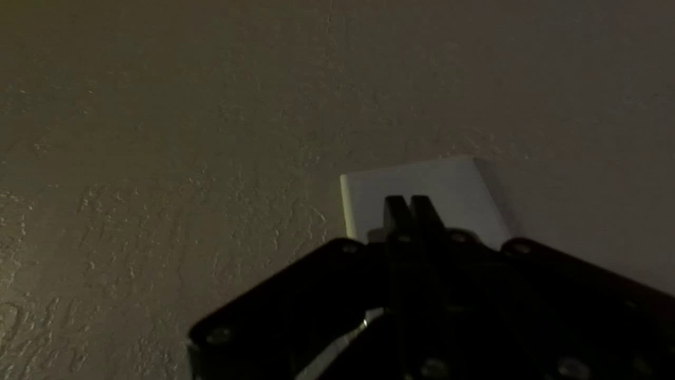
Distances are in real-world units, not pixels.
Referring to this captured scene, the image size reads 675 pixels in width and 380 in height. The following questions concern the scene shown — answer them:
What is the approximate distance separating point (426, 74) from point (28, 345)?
0.300 m

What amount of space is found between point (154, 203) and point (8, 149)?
0.536 feet

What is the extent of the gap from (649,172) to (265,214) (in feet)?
0.711

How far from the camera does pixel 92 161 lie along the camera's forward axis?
0.931ft

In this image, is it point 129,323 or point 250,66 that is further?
point 250,66

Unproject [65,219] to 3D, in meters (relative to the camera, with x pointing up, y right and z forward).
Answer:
(-0.018, -0.175, 0.248)

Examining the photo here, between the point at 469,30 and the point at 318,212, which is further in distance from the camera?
the point at 469,30

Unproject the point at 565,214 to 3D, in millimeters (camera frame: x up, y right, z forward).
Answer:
(-12, 119, 203)

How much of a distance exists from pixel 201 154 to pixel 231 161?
26 mm

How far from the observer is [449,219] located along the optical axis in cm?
20.6

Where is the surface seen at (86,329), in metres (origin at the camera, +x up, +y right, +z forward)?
(-0.069, -0.126, 0.193)

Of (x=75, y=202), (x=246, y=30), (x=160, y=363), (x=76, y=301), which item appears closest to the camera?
(x=160, y=363)

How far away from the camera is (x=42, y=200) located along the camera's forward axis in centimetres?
26.2

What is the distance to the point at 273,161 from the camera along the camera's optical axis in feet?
0.848

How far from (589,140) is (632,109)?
4.4 cm

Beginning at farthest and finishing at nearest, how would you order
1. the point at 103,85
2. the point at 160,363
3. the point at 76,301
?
1. the point at 103,85
2. the point at 76,301
3. the point at 160,363

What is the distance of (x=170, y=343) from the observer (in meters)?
0.182

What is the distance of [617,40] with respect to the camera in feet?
0.986

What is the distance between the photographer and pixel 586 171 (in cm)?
22.0

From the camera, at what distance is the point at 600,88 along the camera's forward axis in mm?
266

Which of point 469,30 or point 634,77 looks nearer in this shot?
point 634,77

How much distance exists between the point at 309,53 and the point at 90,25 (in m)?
0.291

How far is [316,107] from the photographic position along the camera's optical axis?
0.293m
